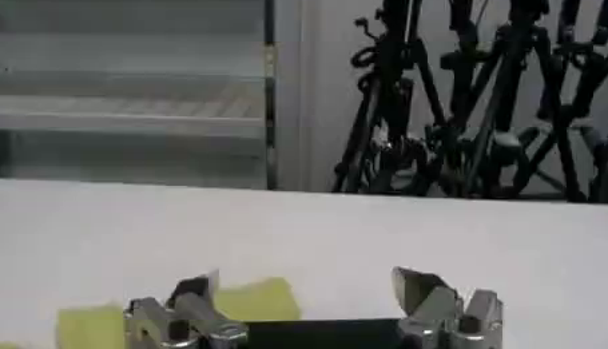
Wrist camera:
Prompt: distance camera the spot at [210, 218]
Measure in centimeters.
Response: 41.4 cm

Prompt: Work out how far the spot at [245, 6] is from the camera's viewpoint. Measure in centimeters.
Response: 116.7 cm

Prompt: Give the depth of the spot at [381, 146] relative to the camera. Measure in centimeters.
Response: 95.0 cm

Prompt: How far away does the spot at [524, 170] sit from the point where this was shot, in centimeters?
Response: 108.7 cm

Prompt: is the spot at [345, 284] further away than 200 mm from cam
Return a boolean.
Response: True

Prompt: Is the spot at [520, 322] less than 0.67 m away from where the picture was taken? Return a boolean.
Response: True

